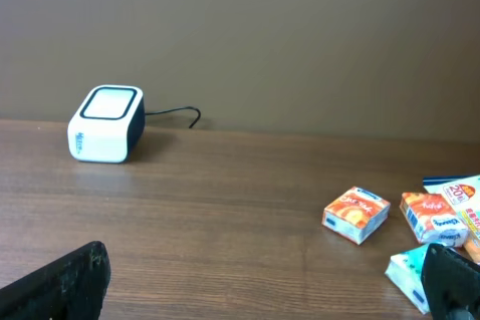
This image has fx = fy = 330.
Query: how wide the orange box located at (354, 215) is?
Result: 5.8 cm
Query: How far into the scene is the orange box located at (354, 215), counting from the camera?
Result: 37.3 cm
